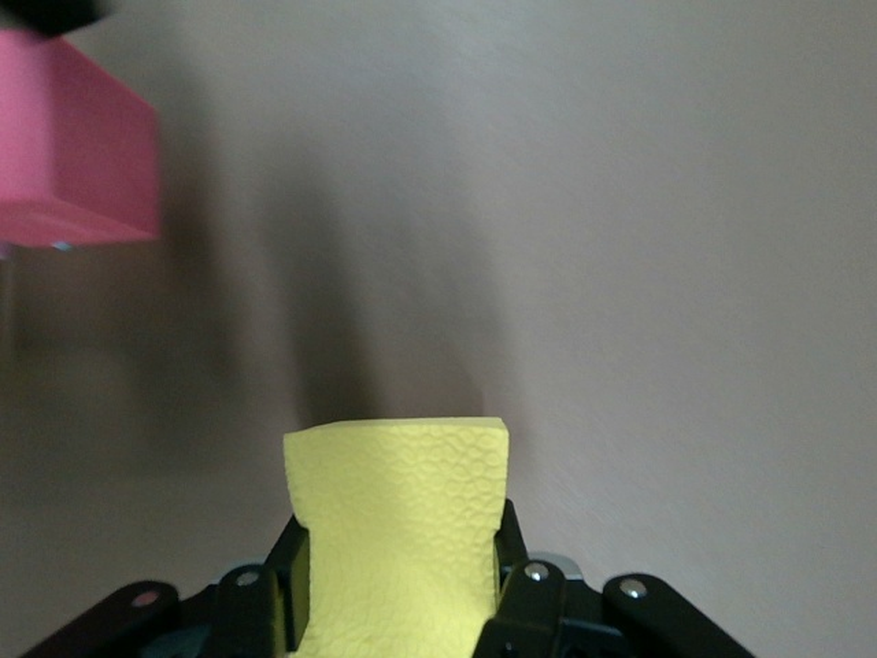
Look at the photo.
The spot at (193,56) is 0.00 m above the table.
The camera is 0.22 m above the table.
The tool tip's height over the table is 0.05 m.
